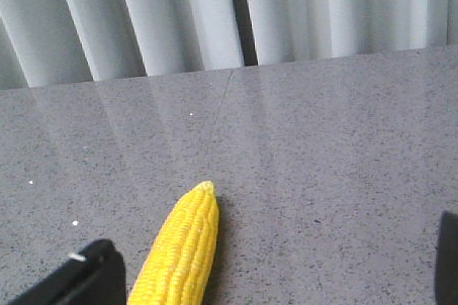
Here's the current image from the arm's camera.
[request] What is the remaining forward travel for the fingers to reach the corn? (Unit: centimeters) Roughly is fine.
[reply] 17 cm
[request] How far do the fingertips need to slide left or right to match up with the corn? (Unit: centimeters) Roughly is fine.
[reply] Left 7 cm
